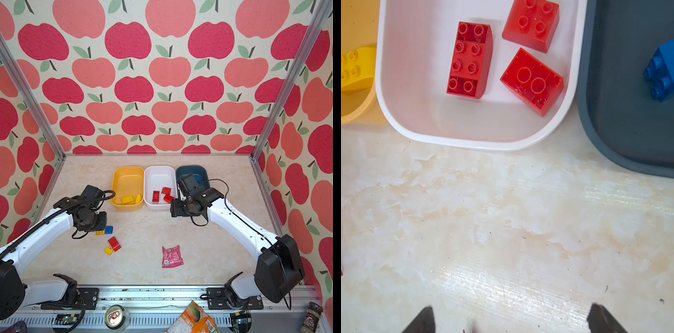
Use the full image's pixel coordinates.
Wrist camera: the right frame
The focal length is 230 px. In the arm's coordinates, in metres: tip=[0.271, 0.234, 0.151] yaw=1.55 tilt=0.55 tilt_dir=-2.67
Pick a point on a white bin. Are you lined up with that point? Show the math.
White bin: pixel (407, 107)
Where the gripper would land: (549, 243)
Error right in the picture ≈ -0.123 m
Error up in the picture ≈ 0.120 m
Picture right, in the arm's axes = (cos(yaw), sin(yaw)) = (cos(1.55), sin(1.55)) = (0.021, 1.000)
Picture up, in the arm's axes = (-sin(yaw), cos(yaw)) = (-1.000, 0.021)
Move = error right × picture right + error up × picture up = -0.123 × (0.021, 1.000) + 0.120 × (-1.000, 0.021) = (-0.123, -0.120) m
Target = tip + move = (0.271, 0.234) + (-0.123, -0.120) = (0.148, 0.114) m
Distance to move = √((-0.123)² + (-0.120)²) = 0.172 m
Lined up (within 0.02 m)? 0.172 ≥ 0.02, so no
